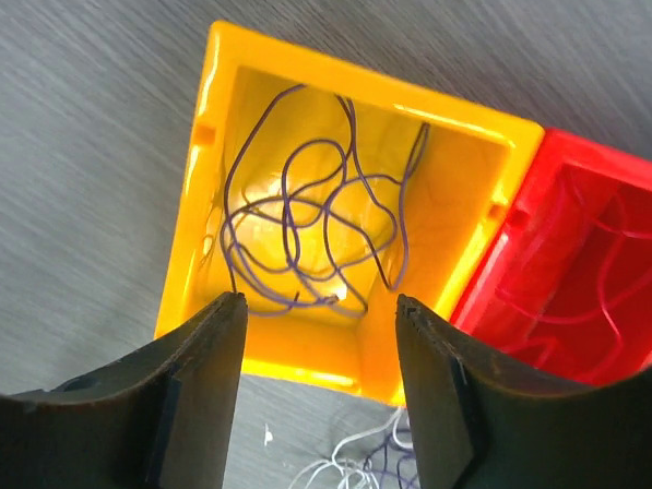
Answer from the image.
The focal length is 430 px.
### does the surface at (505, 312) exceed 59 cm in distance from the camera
no

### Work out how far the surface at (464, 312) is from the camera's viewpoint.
Close to 18.3 cm.

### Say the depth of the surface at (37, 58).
Depth: 19.8 cm.

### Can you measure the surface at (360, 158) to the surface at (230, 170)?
That's roughly 6.8 cm.

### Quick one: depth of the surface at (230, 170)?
Estimated at 22.3 cm.

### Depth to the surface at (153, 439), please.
About 6.9 cm.

